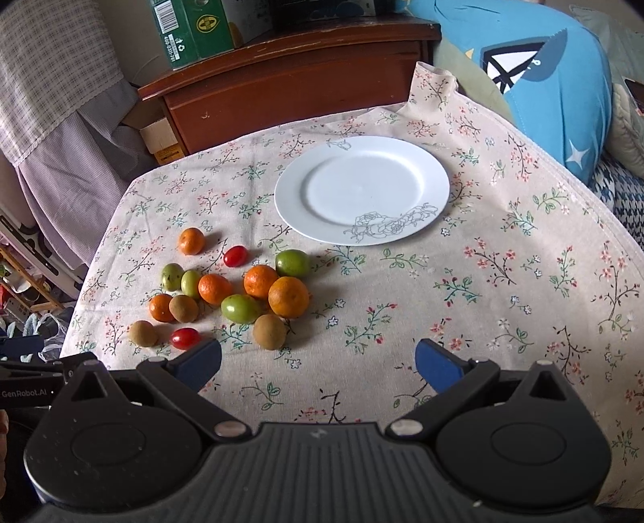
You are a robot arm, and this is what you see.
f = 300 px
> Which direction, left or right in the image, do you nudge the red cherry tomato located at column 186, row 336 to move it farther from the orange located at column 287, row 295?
left
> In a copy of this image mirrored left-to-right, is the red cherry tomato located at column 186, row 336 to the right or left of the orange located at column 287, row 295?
right
